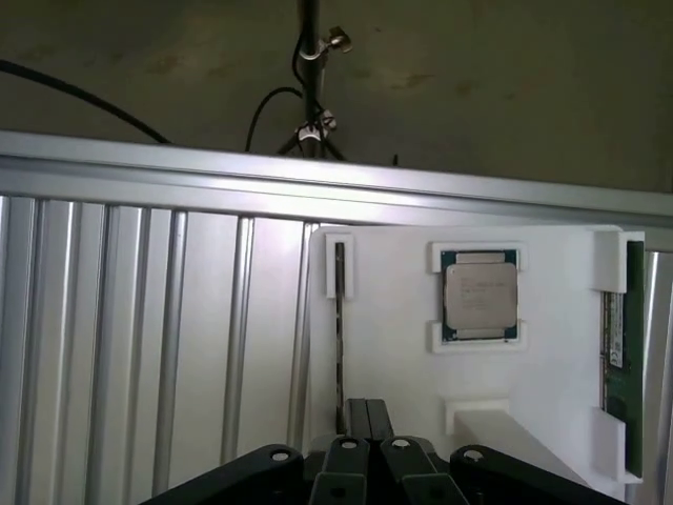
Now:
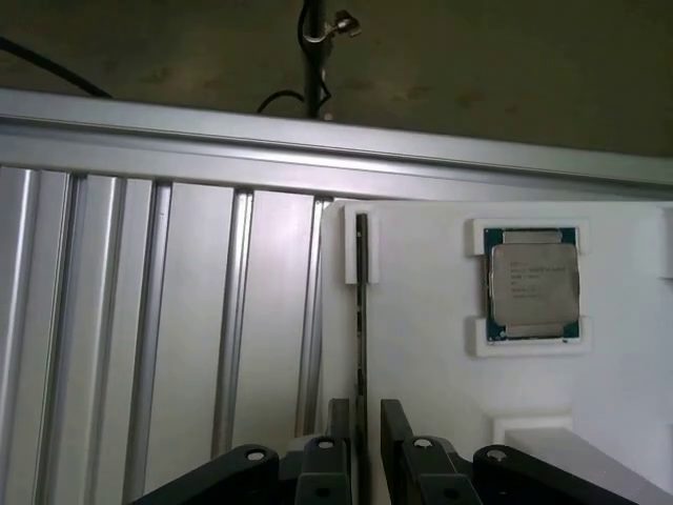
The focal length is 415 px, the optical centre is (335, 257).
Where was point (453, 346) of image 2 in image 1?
[415, 344]
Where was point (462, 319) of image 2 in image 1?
[423, 323]
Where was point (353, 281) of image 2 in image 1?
[333, 296]
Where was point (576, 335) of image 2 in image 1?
[515, 336]
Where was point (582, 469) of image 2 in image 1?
[501, 441]
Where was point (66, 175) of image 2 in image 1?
[102, 206]
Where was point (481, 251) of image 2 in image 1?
[438, 270]
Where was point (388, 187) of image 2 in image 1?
[365, 214]
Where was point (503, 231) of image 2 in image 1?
[456, 253]
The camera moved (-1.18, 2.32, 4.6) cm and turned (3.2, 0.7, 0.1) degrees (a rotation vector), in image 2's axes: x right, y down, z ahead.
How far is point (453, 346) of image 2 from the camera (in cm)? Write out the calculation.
Match in image 1: (415, 344)
Lens distortion: small
Without the rotation = (415, 344) rotated by (-3.2, -0.7, -0.1) degrees = (411, 368)
Disparity in x = 411 - 453 = -42 px
Pixels from centre = 411 - 335 = 76 px
Depth = (focal length · move right - pixels from centre · move ahead) / disparity = (415 · (-1.18) - 76 · 4.6) / (-42) = (-489.7 - 349.6) / (-42) = -839.3 / (-42) = 20.0 cm
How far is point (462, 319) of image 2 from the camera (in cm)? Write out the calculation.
Match in image 1: (423, 323)
Lens distortion: small
Without the rotation = (423, 323) rotated by (-3.2, -0.7, -0.1) degrees = (419, 347)
Disparity in x = 419 - 462 = -43 px
Pixels from centre = 419 - 335 = 84 px
Depth = (focal length · move right - pixels from centre · move ahead) / disparity = (415 · (-1.18) - 84 · 4.6) / (-43) = (-489.7 - 386.4) / (-43) = -876.1 / (-43) = 20.4 cm
